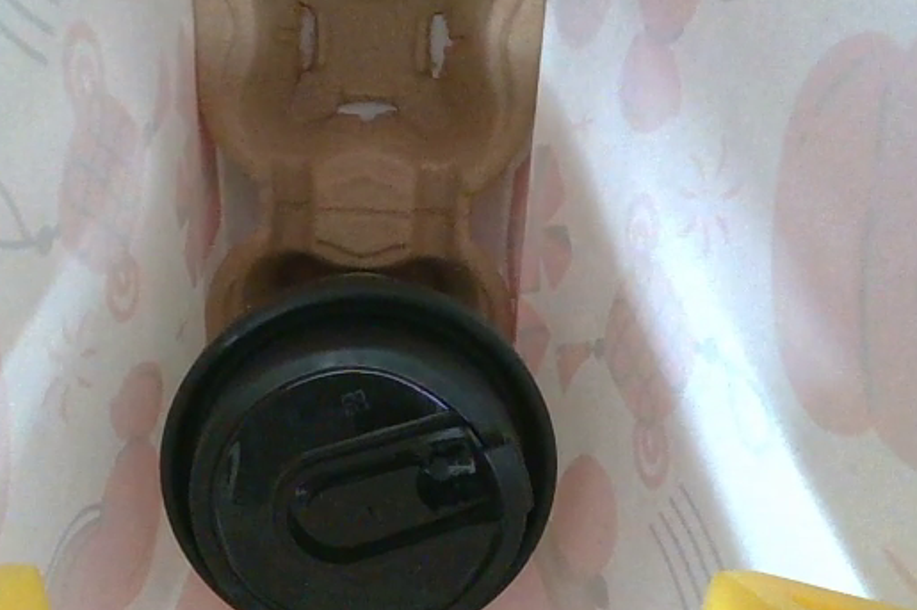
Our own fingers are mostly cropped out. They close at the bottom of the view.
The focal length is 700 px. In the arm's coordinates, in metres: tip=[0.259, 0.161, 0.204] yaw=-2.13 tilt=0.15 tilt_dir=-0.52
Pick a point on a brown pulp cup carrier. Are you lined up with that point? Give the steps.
Brown pulp cup carrier: at (369, 32)
Where the gripper would land: (378, 447)
Error right in the picture ≈ -0.005 m
Error up in the picture ≈ 0.093 m
Picture right, in the arm's axes = (cos(yaw), sin(yaw)) = (cos(-2.13), sin(-2.13)) = (-0.531, -0.848)
Picture up, in the arm's axes = (-sin(yaw), cos(yaw)) = (0.848, -0.531)
Move = error right × picture right + error up × picture up = -0.005 × (-0.531, -0.848) + 0.093 × (0.848, -0.531) = (0.082, -0.045) m
Goal = tip + move = (0.259, 0.161) + (0.082, -0.045) = (0.341, 0.116) m
Distance to move = √(0.082² + (-0.045)²) = 0.094 m
Lined up (within 0.02 m)? 0.094 ≥ 0.02, so no
